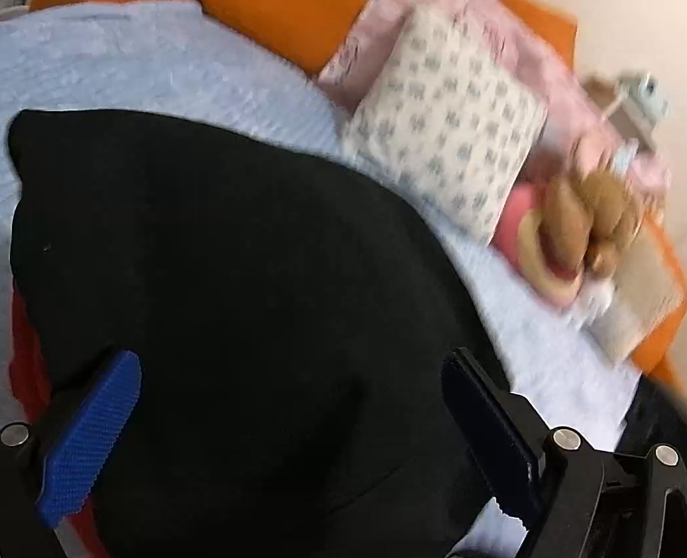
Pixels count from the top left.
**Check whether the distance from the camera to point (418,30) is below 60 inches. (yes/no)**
Yes.

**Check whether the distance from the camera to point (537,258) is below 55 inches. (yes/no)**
Yes.

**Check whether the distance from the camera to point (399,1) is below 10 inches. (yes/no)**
No.

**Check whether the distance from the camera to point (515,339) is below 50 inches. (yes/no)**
Yes.

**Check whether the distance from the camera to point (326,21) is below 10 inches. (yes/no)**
No.

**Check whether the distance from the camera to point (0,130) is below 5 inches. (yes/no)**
No.

